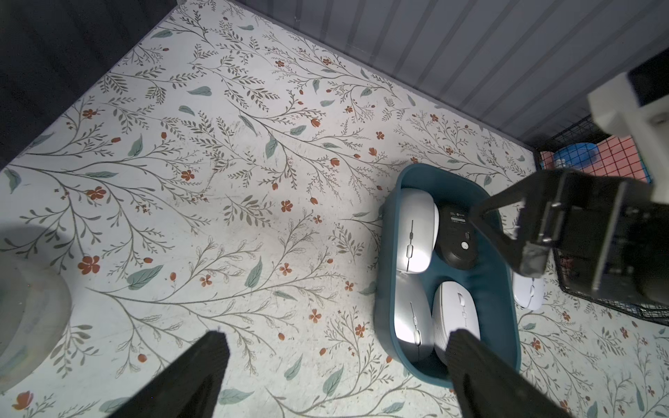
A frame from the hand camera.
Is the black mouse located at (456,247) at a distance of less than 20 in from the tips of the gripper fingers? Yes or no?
yes
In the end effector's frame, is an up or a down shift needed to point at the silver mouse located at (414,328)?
Shift down.
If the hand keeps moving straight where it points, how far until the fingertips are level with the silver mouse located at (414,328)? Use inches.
The silver mouse located at (414,328): 4.9 in.
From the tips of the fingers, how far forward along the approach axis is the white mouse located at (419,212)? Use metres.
Something like 0.209 m.
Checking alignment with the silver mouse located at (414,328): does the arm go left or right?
I'm going with right.
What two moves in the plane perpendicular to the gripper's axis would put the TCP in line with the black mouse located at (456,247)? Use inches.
Shift 6.8 in right and 4.3 in down.
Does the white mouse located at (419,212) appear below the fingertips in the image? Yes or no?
No.
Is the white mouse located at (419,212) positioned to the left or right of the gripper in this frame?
Should be right.
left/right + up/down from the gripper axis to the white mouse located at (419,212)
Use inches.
Move 4.4 in right and 2.2 in down.
